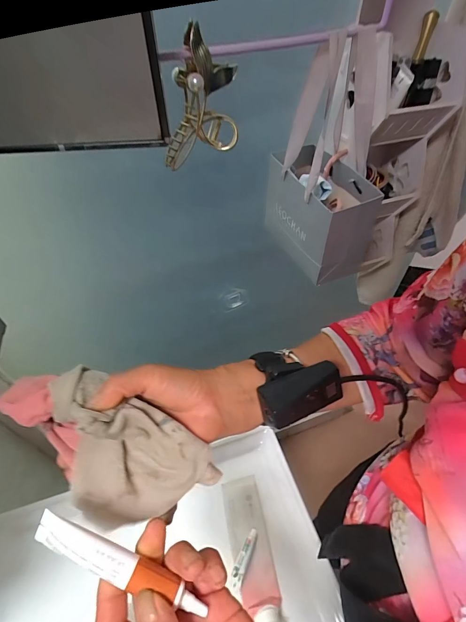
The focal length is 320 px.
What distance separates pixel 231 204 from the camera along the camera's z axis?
0.495 metres

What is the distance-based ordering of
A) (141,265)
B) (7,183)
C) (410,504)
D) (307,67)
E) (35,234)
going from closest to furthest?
(410,504) → (307,67) → (7,183) → (35,234) → (141,265)

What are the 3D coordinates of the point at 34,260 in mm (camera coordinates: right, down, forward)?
(-316, -80, 513)

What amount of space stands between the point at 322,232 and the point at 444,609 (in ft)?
1.085

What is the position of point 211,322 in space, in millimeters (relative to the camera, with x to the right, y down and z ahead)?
(-46, 24, 680)

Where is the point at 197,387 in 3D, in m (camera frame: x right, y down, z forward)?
(-0.030, 0.065, 0.275)

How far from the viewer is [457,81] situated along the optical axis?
0.371 metres

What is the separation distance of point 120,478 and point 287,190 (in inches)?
14.45

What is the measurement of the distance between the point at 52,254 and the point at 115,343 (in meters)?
0.213

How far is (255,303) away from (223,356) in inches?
6.24

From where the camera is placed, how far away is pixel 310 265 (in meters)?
0.424

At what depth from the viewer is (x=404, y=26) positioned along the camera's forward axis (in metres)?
0.332

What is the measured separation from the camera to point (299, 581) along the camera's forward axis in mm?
433

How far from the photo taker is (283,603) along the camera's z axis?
1.373 ft

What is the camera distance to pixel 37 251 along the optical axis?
1.668 feet

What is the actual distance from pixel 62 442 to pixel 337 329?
0.265 m

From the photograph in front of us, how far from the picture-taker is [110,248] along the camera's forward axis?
1.758 feet

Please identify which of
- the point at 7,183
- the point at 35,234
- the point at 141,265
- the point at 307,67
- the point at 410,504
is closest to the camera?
the point at 410,504

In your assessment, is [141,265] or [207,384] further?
[141,265]

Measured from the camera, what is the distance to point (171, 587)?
199 mm

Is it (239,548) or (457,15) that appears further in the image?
(239,548)

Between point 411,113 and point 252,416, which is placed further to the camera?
point 411,113

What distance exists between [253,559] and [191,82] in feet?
1.831
